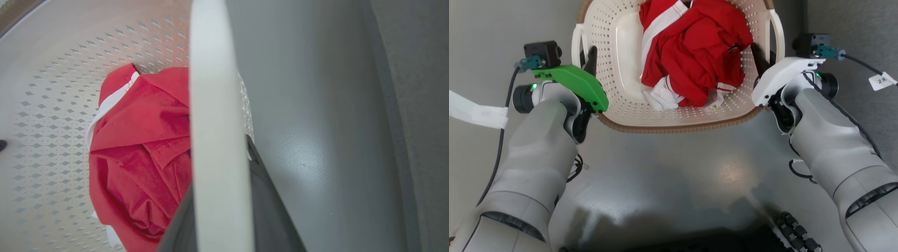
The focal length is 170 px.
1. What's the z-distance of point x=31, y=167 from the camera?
178 mm
